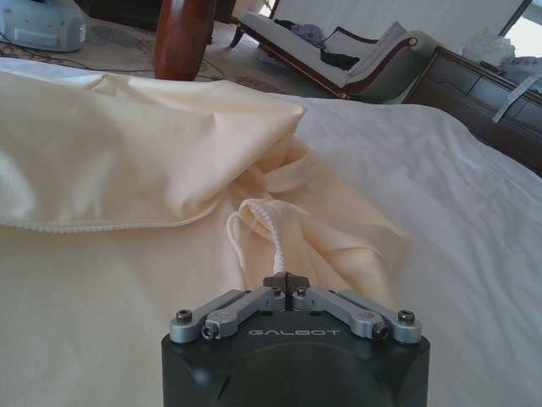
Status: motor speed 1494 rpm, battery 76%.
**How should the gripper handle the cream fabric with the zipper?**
Hold it by the edge and lift slowly so the fabric isn't snagged or the zipper strained.

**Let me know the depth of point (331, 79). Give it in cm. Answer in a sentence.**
In camera coordinates, point (331, 79) has a depth of 289.1cm.

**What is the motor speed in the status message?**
The motor speed is 1494 rpm.

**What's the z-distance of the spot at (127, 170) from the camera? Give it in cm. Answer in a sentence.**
Seen from the camera, the spot at (127, 170) lies at a depth of 26.6cm.

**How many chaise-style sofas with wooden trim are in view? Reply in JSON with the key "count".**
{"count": 1}

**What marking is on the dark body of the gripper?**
It has the word GALBOT printed on it in light letters.

